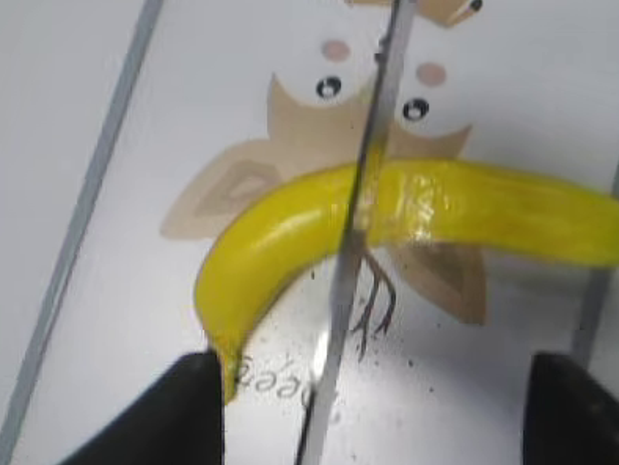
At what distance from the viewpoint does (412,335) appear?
12.06 inches

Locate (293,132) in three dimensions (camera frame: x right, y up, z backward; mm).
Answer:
(-7, 41, -314)

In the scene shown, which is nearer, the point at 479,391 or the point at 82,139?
the point at 479,391

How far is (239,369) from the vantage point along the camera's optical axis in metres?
0.316

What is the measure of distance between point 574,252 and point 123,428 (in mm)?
208

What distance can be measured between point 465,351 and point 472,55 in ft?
0.387

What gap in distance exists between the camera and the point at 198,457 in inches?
4.20

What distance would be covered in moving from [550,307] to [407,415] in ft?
0.233

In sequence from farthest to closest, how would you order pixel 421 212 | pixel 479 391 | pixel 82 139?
pixel 82 139, pixel 479 391, pixel 421 212

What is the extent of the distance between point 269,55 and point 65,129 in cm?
9.2

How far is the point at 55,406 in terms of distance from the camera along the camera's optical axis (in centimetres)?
32.9

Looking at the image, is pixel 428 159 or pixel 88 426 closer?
pixel 428 159

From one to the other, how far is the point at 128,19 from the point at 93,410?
16.3 centimetres

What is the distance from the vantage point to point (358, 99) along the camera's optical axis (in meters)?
0.310

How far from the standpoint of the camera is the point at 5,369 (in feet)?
1.096

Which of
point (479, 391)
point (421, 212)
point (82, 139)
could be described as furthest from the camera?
point (82, 139)

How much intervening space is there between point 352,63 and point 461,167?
0.223 ft

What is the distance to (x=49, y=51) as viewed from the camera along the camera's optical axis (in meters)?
0.333

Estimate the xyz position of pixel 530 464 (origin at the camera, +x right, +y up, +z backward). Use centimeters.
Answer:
(3.3, -3.4, -11.4)

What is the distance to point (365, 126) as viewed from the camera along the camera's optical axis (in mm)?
308

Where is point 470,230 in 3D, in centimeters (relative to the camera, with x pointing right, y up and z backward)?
(5.8, 0.1, -27.5)

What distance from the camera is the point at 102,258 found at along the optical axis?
12.83 inches

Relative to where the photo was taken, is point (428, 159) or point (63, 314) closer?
point (428, 159)
